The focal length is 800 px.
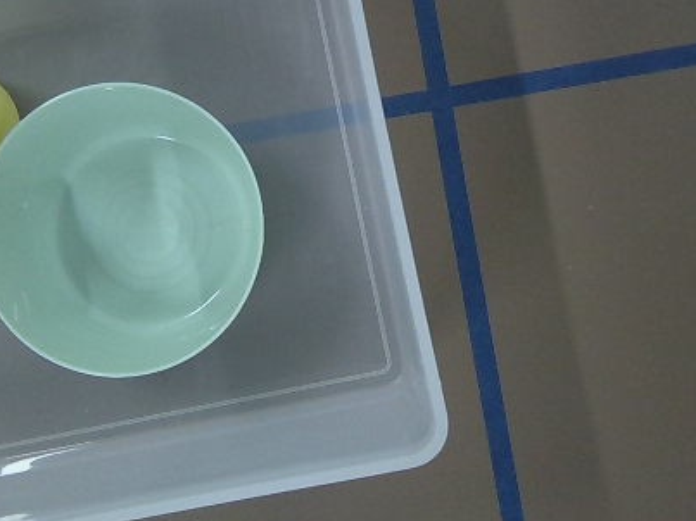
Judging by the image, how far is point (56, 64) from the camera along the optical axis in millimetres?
371

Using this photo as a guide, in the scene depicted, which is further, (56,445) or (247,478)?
(56,445)

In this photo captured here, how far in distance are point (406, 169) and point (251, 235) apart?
7.7 cm

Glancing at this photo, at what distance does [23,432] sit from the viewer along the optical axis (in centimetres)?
37.2

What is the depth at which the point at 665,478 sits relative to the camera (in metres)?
0.363

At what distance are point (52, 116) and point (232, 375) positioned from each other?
137 millimetres

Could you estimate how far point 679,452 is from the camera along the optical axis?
0.363 m

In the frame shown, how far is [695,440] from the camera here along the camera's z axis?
1.190ft

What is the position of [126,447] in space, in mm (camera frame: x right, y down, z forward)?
(-100, 85, 368)

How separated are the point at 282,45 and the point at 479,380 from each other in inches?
6.99

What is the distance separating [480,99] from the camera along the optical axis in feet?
1.193

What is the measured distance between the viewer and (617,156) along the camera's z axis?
1.187ft

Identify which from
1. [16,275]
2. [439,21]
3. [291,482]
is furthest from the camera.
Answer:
[439,21]

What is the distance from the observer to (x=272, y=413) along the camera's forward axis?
1.209 ft

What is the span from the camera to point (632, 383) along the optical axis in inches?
14.30

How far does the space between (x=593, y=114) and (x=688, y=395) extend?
13.3 centimetres

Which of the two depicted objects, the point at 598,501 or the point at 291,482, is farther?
the point at 598,501

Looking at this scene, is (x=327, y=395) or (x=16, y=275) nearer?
(x=16, y=275)

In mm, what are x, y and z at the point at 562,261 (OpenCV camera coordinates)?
(97, 0, 364)

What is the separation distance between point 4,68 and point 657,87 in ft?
0.988

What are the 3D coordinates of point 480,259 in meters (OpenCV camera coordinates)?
(0.060, 0.000, 0.365)

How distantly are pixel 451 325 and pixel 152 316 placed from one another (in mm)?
135

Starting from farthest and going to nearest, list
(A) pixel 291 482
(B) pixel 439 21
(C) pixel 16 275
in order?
(B) pixel 439 21
(C) pixel 16 275
(A) pixel 291 482
